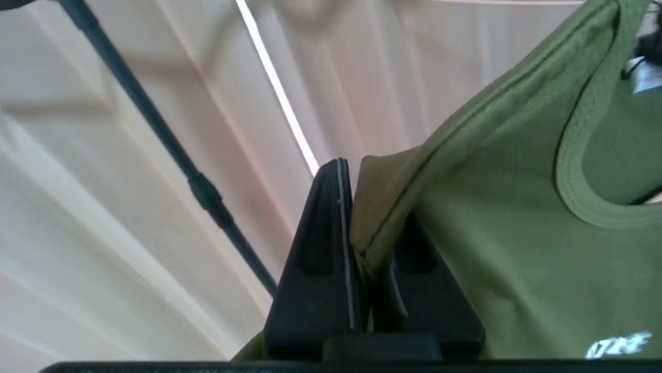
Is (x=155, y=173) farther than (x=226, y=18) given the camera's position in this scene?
Yes

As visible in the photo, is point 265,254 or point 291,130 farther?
point 265,254

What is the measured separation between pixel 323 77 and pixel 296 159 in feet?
0.528

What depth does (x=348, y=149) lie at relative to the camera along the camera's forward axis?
0.677m

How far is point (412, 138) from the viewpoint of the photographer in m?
0.711

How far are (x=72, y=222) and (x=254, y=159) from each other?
0.368 m

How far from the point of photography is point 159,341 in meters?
0.884

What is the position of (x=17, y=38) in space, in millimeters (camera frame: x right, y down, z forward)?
(-433, -204, 475)

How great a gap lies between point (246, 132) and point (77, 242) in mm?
410

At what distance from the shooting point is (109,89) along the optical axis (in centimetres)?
56.0

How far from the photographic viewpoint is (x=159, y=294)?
0.819m

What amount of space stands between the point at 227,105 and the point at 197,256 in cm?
36.4

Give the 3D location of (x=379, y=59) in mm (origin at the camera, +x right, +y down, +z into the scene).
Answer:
(90, -221, 596)

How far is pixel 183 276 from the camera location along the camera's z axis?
0.770 m

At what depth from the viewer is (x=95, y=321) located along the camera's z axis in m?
0.776

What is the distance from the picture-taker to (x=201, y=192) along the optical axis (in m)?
0.470

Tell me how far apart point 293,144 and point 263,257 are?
317 millimetres

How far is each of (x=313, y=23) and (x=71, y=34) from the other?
0.367 meters

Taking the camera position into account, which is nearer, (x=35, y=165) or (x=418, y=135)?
(x=35, y=165)

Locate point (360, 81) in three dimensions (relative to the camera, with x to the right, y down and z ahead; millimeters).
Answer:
(60, -190, 622)

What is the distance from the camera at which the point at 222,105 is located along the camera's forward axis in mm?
620
